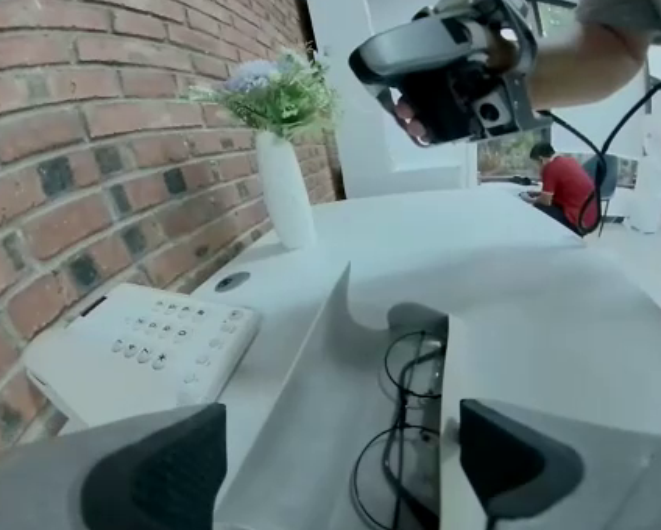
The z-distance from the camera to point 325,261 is 34.4 centimetres.
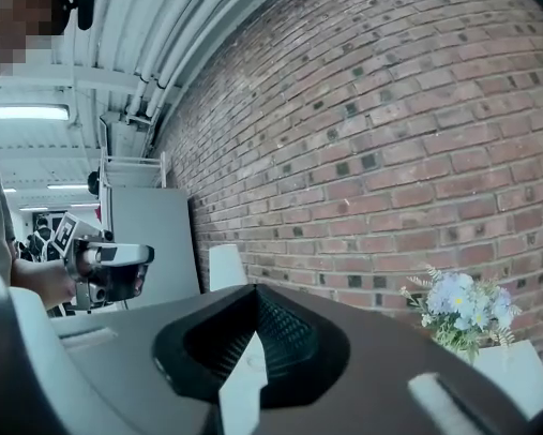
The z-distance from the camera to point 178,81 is 122.4 centimetres.
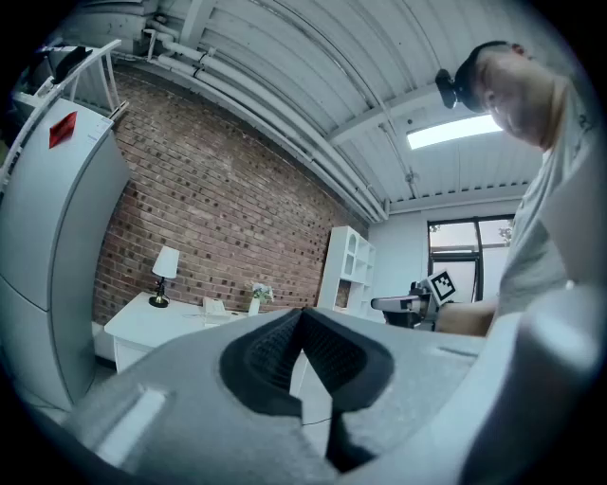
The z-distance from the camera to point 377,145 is 152.0 centimetres.
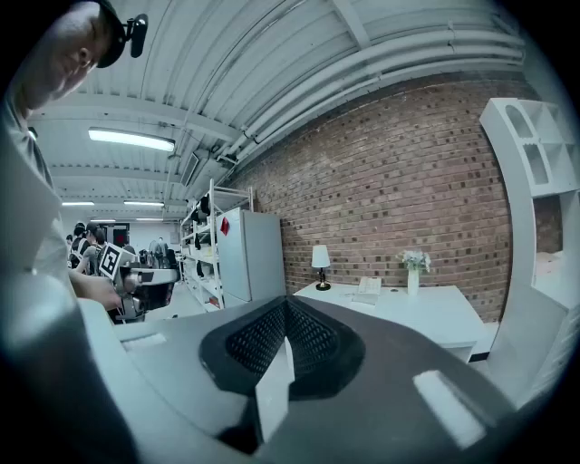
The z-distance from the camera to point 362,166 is 102.9 centimetres.
